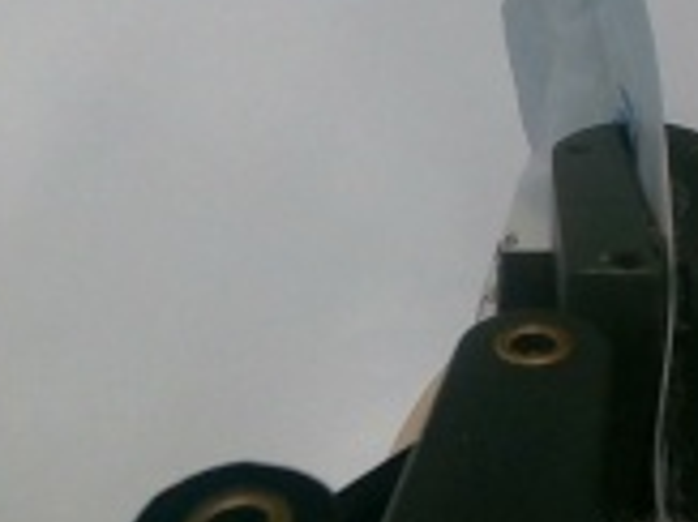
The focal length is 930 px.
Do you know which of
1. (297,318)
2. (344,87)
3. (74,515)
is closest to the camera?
(74,515)

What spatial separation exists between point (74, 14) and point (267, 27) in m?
0.05

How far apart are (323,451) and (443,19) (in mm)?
140

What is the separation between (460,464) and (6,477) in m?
0.19

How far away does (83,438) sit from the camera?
0.771 feet

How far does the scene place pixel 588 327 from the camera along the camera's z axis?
0.08 m

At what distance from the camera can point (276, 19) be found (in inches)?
11.36

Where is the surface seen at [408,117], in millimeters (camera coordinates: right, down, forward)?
(19, -42, 276)

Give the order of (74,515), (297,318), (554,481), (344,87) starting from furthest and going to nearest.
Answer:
(344,87) → (297,318) → (74,515) → (554,481)

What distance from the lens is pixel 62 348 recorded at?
0.24 meters

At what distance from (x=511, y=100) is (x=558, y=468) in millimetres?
229

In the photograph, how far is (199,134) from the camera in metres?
0.27

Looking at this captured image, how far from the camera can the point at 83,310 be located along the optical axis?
0.813ft

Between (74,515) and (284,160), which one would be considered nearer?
(74,515)

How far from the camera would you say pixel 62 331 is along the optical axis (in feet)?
0.81

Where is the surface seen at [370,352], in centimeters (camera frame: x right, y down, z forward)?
(0.7, 2.4, 24.6)

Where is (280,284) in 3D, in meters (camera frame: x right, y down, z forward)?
(-0.016, 0.006, 0.253)

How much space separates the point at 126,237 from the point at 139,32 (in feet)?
0.21

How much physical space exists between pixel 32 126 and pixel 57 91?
0.48 inches

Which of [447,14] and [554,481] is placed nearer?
[554,481]

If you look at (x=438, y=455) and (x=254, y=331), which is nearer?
(x=438, y=455)

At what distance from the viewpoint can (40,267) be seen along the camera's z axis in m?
0.25

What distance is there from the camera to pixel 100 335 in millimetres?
245
